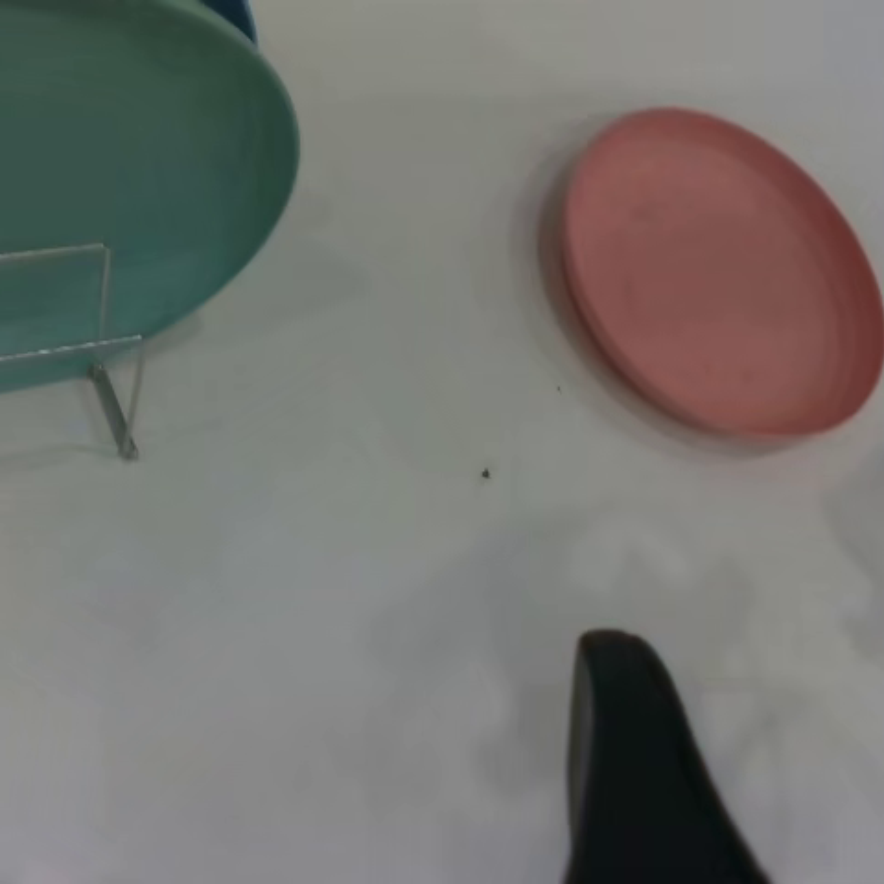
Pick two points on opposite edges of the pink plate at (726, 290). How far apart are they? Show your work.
True size: about 15.5 cm
Edge pixels: (588, 148), (854, 413)
Size in the image = sqrt((854 - 588)^2 + (413 - 148)^2) = 375 px
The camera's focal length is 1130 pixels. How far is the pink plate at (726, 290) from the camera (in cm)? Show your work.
Distance = focal length * true size / size in the image = 1130 * 15.5 / 375 = 46.7 cm
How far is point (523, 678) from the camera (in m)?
0.381
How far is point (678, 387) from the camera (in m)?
0.452
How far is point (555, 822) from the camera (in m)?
0.363
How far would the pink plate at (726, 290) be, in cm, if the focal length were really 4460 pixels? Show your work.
Distance = focal length * true size / size in the image = 4460 * 15.5 / 375 = 184.3 cm
